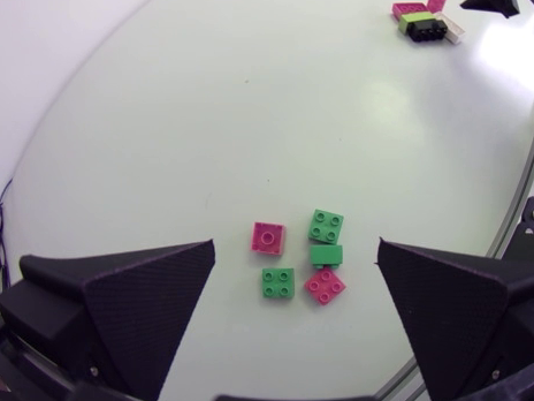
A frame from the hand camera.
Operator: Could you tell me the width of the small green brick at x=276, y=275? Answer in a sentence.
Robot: Edge to edge, the small green brick at x=276, y=275 spans 0.032 m.
